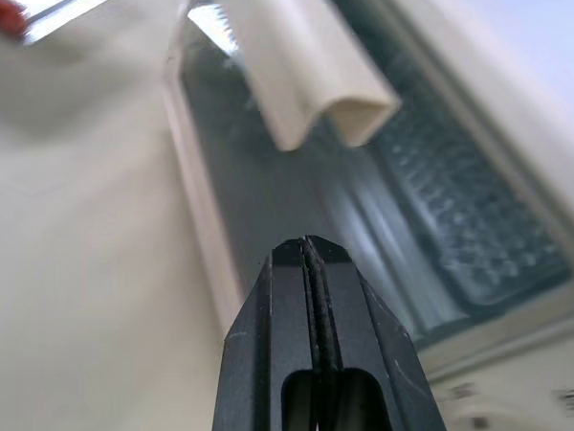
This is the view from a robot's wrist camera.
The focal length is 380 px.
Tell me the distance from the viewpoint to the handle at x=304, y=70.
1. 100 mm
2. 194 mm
1
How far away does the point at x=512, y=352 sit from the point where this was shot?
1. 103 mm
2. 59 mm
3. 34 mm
1
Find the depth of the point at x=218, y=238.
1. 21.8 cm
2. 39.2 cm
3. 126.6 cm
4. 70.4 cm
1
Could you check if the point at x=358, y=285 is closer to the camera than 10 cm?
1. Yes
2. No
1
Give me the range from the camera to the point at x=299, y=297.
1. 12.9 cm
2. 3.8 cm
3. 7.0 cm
3
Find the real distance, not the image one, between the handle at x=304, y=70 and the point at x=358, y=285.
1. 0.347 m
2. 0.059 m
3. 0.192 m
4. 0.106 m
2
